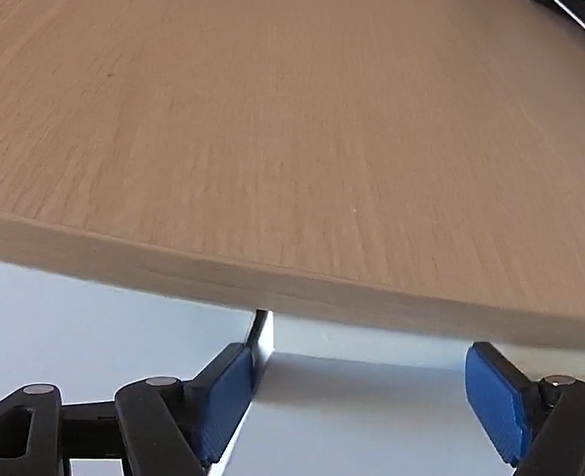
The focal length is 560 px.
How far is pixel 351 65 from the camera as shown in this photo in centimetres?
24.9

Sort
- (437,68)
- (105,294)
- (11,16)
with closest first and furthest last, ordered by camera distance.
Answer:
(105,294) → (11,16) → (437,68)

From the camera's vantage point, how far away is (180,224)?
14.7 cm

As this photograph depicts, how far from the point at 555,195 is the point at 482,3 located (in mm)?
277

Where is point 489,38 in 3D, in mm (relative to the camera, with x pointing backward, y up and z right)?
(-351, 137, 134)

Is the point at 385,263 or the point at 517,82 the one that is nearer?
the point at 385,263

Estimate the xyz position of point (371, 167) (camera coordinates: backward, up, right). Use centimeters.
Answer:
(-19.4, 2.5, 2.7)

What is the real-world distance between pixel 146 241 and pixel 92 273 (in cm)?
1.7

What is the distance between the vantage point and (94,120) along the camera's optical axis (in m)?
0.17

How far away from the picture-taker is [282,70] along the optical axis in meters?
0.23

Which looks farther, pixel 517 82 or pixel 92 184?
pixel 517 82

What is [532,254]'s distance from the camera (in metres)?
0.18

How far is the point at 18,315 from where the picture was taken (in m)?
0.14

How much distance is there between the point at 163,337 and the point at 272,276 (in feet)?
0.12

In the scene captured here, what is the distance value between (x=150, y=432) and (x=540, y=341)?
0.429ft

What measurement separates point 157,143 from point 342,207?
0.06 metres

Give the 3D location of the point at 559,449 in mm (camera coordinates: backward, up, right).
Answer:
(-73, -32, 39)

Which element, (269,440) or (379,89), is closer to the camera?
(269,440)

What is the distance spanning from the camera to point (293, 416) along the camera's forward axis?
0.524 feet

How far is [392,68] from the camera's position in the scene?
0.858 feet

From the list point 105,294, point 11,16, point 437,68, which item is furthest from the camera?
point 437,68

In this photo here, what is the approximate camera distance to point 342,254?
157 millimetres

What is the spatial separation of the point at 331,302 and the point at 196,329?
37 millimetres
